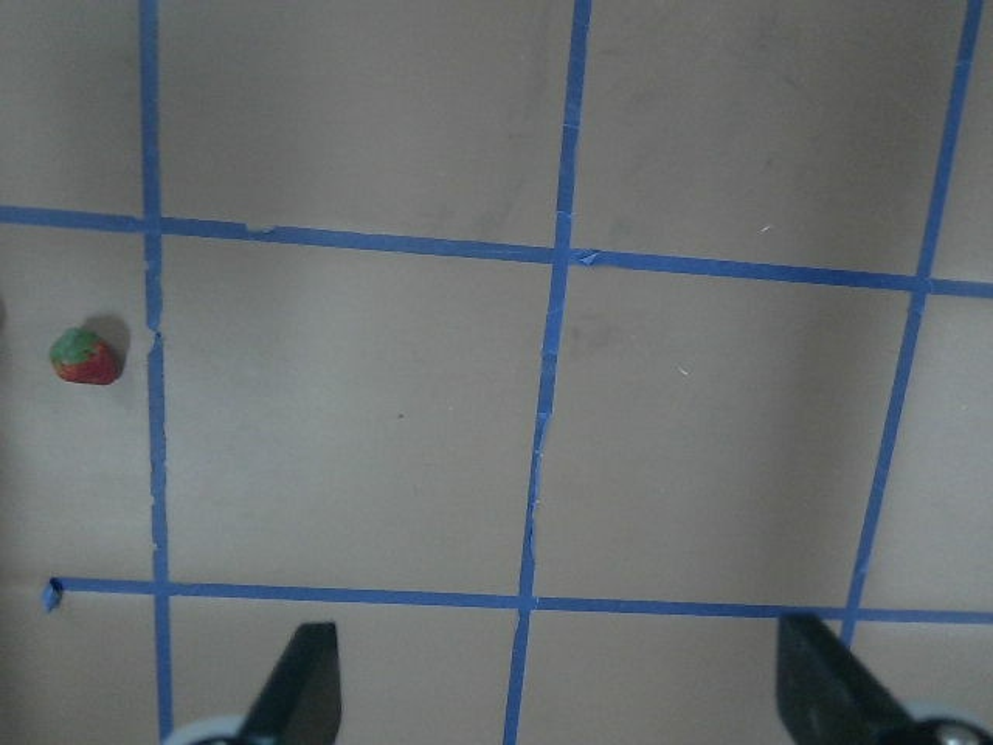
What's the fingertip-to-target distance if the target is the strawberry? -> Distance is 35.7 cm.
